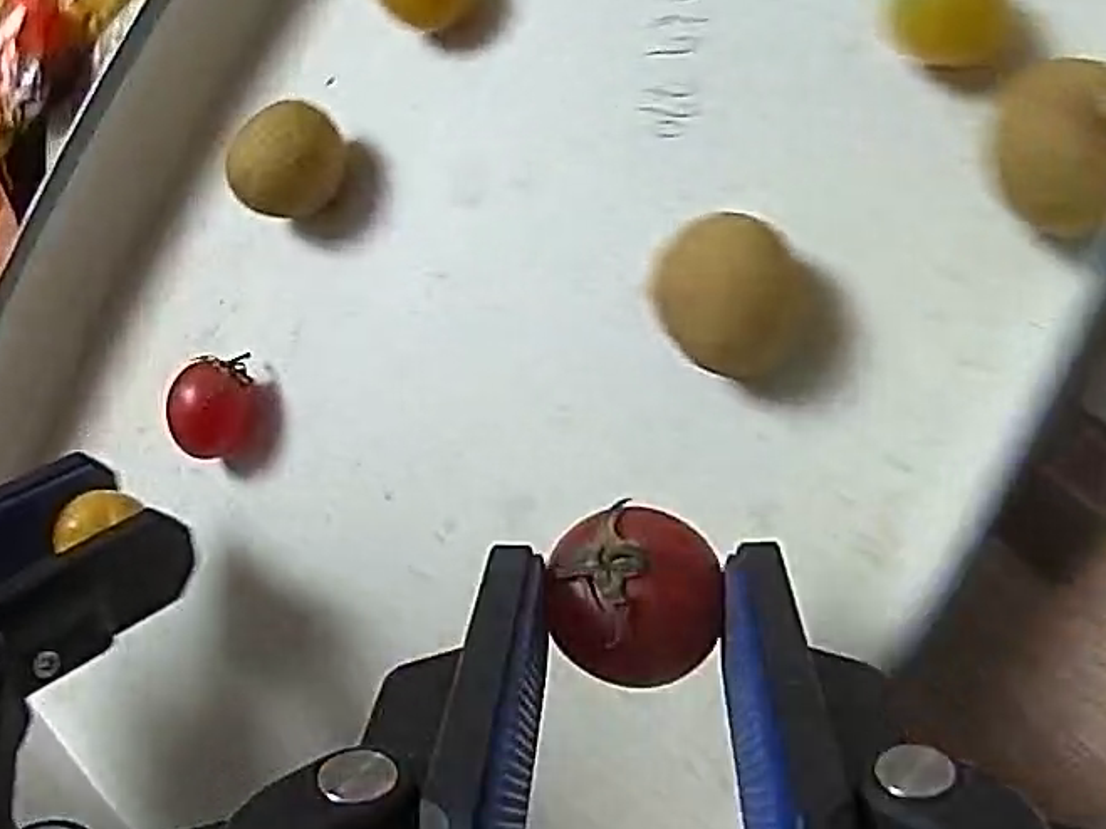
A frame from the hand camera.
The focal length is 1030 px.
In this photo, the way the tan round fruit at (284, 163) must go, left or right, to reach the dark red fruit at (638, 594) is right.
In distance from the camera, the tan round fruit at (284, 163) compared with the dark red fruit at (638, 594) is farther.
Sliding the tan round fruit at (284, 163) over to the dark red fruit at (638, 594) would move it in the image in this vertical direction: down.
